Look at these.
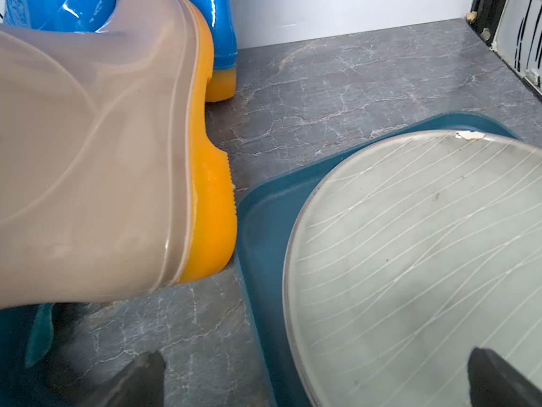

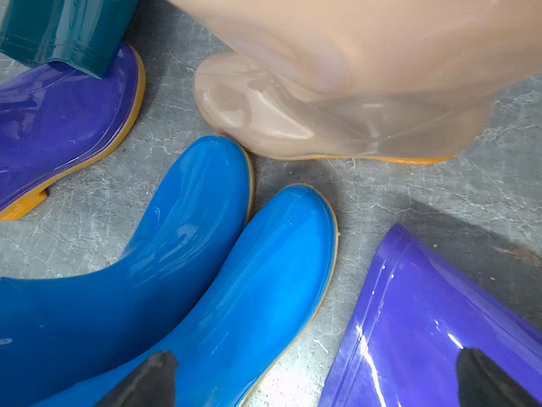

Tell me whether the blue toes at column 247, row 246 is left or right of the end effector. left
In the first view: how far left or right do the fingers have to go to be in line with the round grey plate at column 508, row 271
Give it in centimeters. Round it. 10 to the right
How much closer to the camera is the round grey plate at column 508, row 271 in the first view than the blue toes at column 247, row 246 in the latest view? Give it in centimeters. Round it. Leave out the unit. 7
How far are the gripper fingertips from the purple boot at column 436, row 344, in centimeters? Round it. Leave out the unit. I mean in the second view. 14
